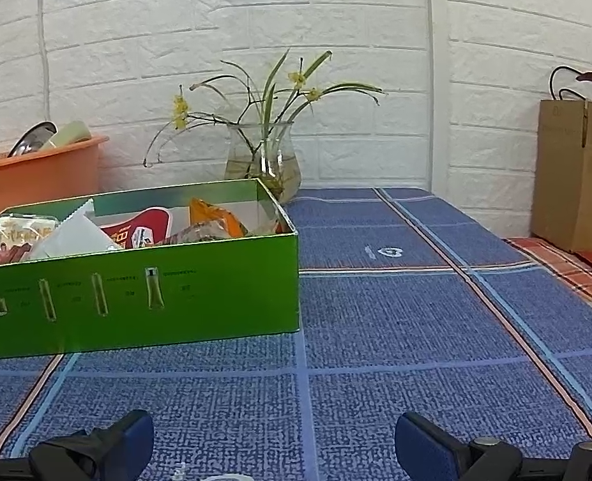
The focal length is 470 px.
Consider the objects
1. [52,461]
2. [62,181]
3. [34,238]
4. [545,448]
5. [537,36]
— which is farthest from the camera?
[537,36]

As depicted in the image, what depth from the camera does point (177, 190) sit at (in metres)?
0.479

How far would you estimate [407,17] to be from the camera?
732mm

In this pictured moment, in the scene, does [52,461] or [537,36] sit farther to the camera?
[537,36]

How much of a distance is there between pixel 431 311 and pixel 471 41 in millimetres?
603

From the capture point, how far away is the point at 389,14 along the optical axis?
73.0 centimetres

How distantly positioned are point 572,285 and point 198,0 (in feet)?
2.366

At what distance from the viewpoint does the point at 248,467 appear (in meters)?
0.197

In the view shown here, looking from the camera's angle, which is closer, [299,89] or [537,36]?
[299,89]

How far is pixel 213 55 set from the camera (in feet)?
2.428

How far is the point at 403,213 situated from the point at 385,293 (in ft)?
0.925

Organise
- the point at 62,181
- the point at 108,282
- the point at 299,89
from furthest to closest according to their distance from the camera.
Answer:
1. the point at 299,89
2. the point at 62,181
3. the point at 108,282

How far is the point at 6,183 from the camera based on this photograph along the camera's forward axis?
51.7 centimetres

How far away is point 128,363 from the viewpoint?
0.929ft

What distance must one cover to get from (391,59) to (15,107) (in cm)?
66.5

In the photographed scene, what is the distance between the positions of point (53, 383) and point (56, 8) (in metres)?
0.717

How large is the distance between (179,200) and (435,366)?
0.315m

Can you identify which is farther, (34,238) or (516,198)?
(516,198)

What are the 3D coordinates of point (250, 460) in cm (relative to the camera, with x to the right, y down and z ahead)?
(-2.1, 10.0, 20.1)

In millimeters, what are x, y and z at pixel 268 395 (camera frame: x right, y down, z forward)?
(-15, 85, 252)

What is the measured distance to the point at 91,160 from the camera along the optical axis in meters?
0.657

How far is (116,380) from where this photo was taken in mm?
265

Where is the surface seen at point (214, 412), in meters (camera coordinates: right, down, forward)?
(-0.042, 0.090, 0.236)
